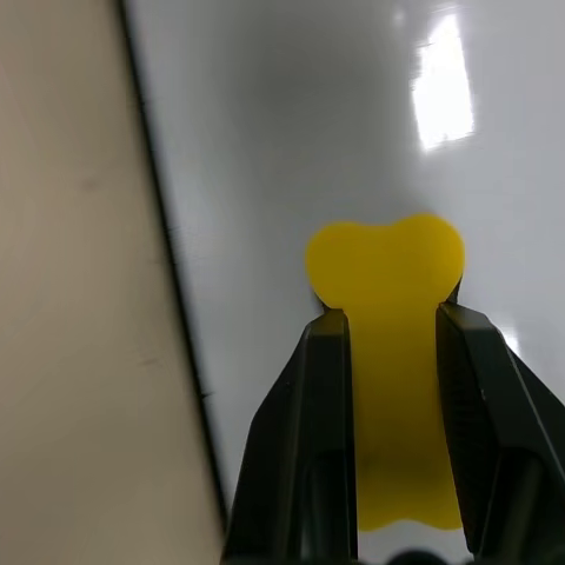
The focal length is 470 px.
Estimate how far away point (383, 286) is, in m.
0.093
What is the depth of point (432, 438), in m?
0.089
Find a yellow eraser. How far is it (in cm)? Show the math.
Position in the image: (387, 276)
Edge pixels: (384, 226), (384, 524)
Span in the image = 524 - 226 = 298 px
Physical span ≈ 5.9 cm
Depth = focal length · physical span / span in the image = 470 · 5.9 / 298 = 9.3 cm
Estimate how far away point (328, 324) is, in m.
0.087
